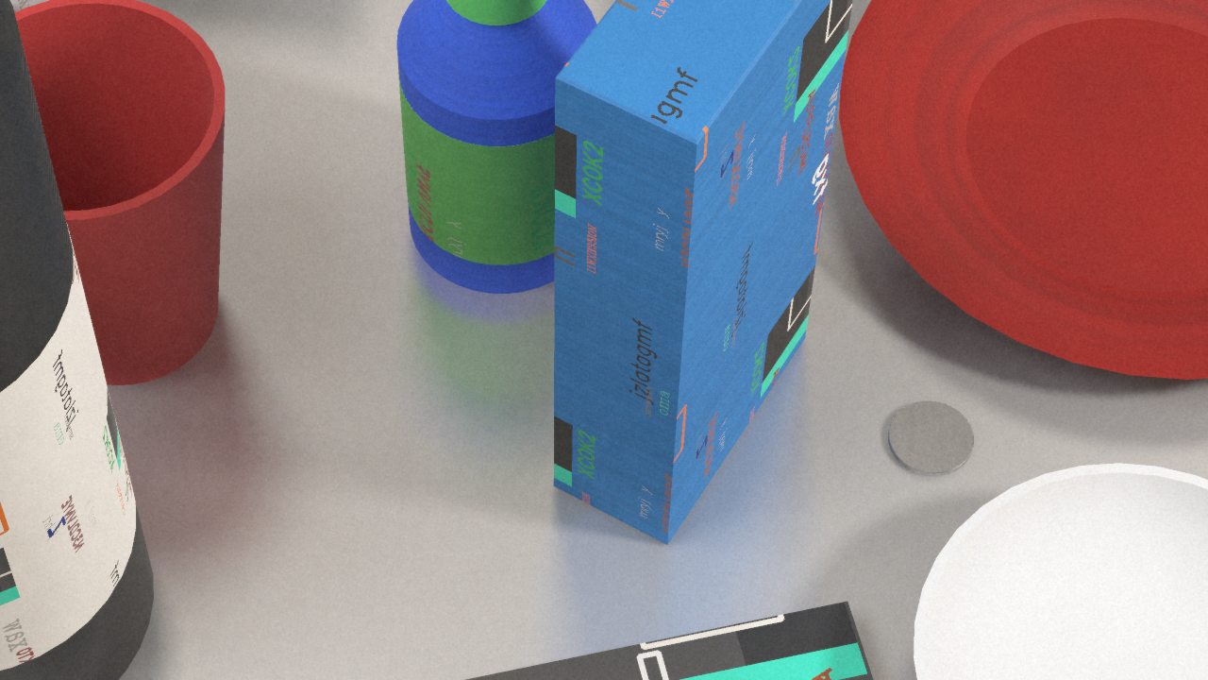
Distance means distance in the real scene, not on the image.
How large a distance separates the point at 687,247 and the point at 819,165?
3.60 inches

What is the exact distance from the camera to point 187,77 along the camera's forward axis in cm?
75.5

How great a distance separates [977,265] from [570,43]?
0.147 meters

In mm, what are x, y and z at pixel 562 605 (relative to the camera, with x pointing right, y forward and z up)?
(-12, 755, -74)

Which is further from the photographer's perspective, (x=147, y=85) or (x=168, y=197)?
(x=147, y=85)

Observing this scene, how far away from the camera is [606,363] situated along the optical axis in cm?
70.9

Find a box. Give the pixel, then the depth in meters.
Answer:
[684, 237], 0.645 meters

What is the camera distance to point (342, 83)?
859mm

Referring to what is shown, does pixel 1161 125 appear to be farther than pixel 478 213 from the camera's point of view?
Yes

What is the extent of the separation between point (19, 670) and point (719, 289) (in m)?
0.206

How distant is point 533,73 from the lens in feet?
2.436

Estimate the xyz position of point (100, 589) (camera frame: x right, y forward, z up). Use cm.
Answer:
(-13.1, 70.2, -6.5)

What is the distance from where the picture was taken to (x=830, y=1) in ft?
2.171

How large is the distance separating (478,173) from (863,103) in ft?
0.452

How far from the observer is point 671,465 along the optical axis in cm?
73.1

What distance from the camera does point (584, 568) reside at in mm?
762

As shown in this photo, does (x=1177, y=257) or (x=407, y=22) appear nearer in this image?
(x=407, y=22)

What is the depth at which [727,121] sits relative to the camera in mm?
628
